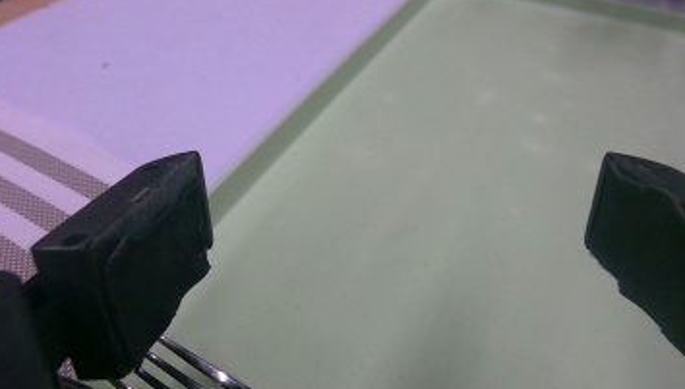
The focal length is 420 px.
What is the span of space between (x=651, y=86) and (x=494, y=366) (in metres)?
0.218

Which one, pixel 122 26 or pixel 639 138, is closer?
pixel 639 138

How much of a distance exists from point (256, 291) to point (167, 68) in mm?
190

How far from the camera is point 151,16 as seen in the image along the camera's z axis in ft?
1.119

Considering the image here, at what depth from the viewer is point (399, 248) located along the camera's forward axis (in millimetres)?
184

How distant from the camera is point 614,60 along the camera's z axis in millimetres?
270

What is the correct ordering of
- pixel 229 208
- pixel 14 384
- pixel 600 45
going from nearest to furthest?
pixel 14 384
pixel 229 208
pixel 600 45

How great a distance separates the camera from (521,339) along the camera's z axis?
15.4 cm

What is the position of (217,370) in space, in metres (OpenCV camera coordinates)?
(-0.044, 0.063, 0.153)

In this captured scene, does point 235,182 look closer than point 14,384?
No

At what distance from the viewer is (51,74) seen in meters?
0.293

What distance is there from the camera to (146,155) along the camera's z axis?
0.773ft

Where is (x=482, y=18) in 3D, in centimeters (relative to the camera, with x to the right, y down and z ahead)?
(10.9, -13.6, 31.6)

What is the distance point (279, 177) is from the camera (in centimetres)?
21.4

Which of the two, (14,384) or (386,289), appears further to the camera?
(386,289)

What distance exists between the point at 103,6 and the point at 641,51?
416 millimetres

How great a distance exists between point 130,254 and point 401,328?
11.5cm

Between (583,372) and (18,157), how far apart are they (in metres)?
0.292

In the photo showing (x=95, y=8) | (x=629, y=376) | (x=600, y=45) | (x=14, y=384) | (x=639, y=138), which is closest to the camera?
(x=14, y=384)

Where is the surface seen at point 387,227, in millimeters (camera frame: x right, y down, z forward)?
(21, 15, 191)

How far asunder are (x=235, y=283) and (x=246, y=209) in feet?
0.126

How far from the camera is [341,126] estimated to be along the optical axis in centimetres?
23.7

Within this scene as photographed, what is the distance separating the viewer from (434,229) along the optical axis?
0.189 meters
